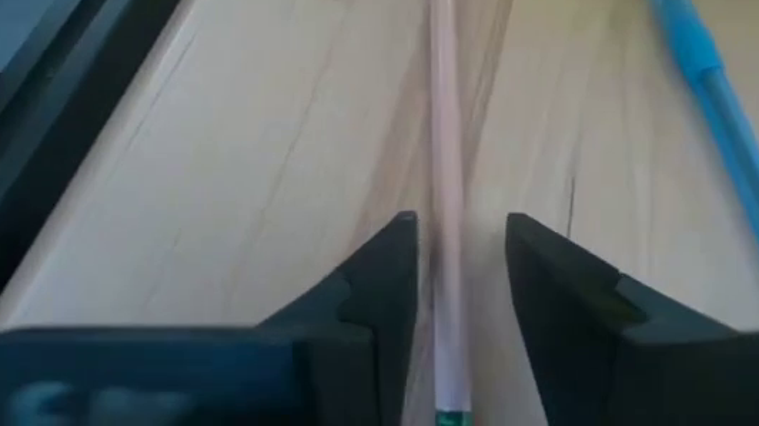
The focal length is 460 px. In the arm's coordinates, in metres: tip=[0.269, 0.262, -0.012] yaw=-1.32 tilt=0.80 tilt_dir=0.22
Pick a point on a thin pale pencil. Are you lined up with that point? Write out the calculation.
Thin pale pencil: at (441, 127)
Where the gripper would land if lowered vertically: (461, 247)
Error right in the image ~ -0.004 m
Error up in the image ~ 0.030 m
Image right, in the arm's axes = (cos(yaw), sin(yaw)) = (cos(-1.32), sin(-1.32)) = (0.248, -0.969)
Image up, in the arm's axes = (-sin(yaw), cos(yaw)) = (0.969, 0.248)
Move = error right * image right + error up * image up = -0.004 * (0.248, -0.969) + 0.030 * (0.969, 0.248) = (0.028, 0.011) m
New position = tip + move = (0.269, 0.262) + (0.028, 0.011) = (0.297, 0.273) m
Length of the move = sqrt(0.028**2 + 0.011**2) = 0.030 m
Lined up (within 0.02 m)? 0.030 >= 0.02, so no
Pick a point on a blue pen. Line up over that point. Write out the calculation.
Blue pen: at (732, 127)
Where the gripper would land if lowered vertically: (461, 247)
Error right in the image ~ 0.072 m
Error up in the image ~ 0.032 m
Image right, in the arm's axes = (cos(yaw), sin(yaw)) = (cos(-1.32), sin(-1.32)) = (0.248, -0.969)
Image up, in the arm's axes = (-sin(yaw), cos(yaw)) = (0.969, 0.248)
Move = error right * image right + error up * image up = 0.072 * (0.248, -0.969) + 0.032 * (0.969, 0.248) = (0.049, -0.062) m
New position = tip + move = (0.269, 0.262) + (0.049, -0.062) = (0.318, 0.200) m
Length of the move = sqrt(0.049**2 + (-0.062)**2) = 0.079 m
Already lined up (within 0.02 m)? 0.079 >= 0.02, so no
